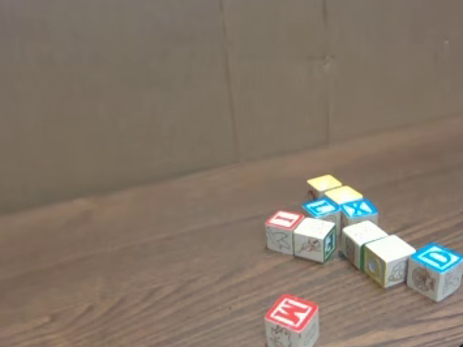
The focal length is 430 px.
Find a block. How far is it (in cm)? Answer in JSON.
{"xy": [292, 329], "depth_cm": 29.3}
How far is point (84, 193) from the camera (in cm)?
61.4
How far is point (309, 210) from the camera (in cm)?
42.6
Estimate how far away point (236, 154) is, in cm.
63.7
